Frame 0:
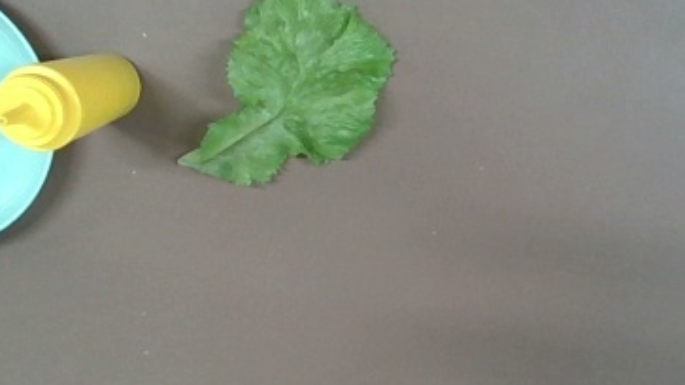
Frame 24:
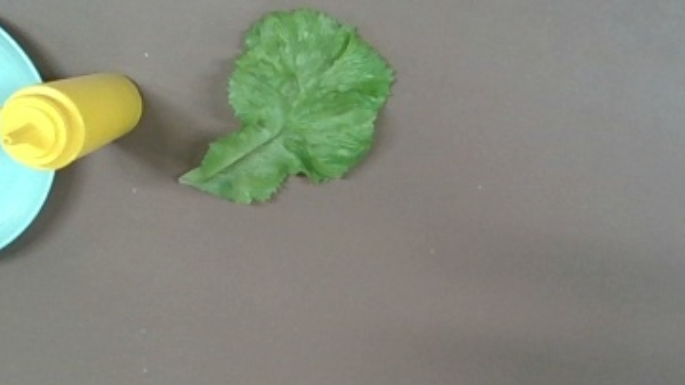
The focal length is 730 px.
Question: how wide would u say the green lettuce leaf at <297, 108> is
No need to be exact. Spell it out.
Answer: four inches

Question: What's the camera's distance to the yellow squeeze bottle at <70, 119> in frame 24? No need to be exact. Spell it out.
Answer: sixteen inches

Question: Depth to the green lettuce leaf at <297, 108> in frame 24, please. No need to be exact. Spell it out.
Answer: twenty-one inches

